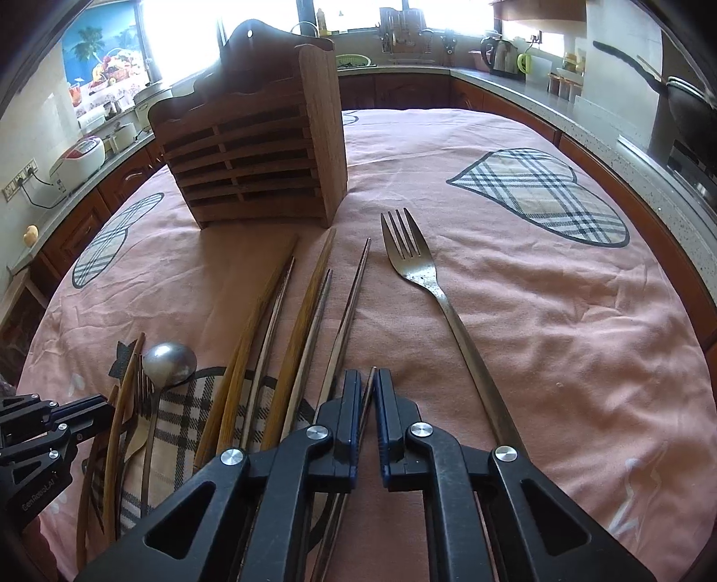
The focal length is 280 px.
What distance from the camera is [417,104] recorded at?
1.078 meters

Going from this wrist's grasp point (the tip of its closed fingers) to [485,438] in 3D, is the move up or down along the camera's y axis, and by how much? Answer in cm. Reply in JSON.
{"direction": "down", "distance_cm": 2.3}

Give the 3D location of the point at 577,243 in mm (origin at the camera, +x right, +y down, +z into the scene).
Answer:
(175, -52, 172)

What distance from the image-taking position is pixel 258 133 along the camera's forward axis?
151mm

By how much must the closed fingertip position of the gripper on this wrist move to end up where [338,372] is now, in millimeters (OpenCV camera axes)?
(-14, -4, 4)

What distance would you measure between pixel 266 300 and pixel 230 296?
32 mm

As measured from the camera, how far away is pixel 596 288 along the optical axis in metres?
0.142

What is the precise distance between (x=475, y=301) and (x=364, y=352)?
69mm

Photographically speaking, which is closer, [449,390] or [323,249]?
[449,390]

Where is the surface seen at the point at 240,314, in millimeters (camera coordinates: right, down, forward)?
(-78, 4, 162)

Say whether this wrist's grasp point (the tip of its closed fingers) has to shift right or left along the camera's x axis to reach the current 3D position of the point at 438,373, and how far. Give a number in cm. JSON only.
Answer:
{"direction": "right", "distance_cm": 3.5}

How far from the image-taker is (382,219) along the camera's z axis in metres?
0.200

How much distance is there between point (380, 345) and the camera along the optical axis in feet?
0.460

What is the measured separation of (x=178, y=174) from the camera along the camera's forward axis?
7.22 inches

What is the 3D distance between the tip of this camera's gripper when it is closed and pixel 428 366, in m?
0.031

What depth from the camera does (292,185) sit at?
0.606ft

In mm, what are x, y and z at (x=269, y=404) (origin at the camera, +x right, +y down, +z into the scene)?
(-46, 48, 125)

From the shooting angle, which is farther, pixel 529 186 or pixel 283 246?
pixel 529 186

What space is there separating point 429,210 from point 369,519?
8.29 inches

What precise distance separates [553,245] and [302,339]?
0.192 m

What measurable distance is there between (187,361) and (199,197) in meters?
0.152

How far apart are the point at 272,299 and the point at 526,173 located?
292 millimetres

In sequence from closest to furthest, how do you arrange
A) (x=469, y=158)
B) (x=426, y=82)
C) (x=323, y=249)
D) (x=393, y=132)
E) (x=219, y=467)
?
(x=219, y=467)
(x=323, y=249)
(x=469, y=158)
(x=393, y=132)
(x=426, y=82)

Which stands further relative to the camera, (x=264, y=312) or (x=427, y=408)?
(x=264, y=312)

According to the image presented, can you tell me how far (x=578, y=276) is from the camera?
0.496 ft

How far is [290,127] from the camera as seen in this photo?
0.483ft

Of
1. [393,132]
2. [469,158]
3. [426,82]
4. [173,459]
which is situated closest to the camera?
[173,459]
